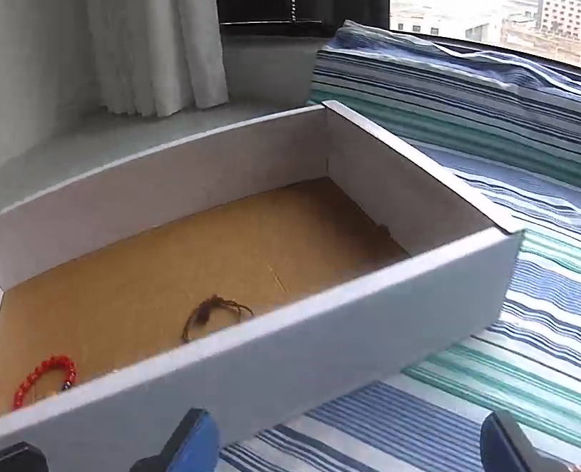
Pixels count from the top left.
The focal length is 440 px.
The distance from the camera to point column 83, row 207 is 46 centimetres.
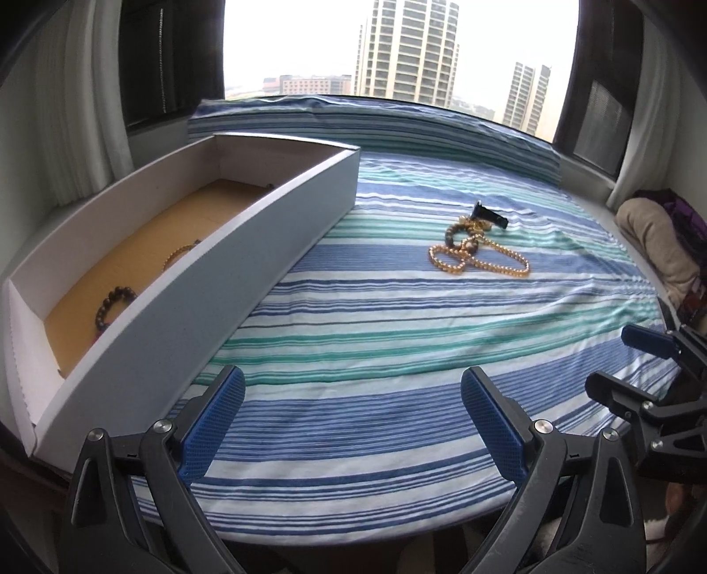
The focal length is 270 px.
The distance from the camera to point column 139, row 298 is 14 centimetres.
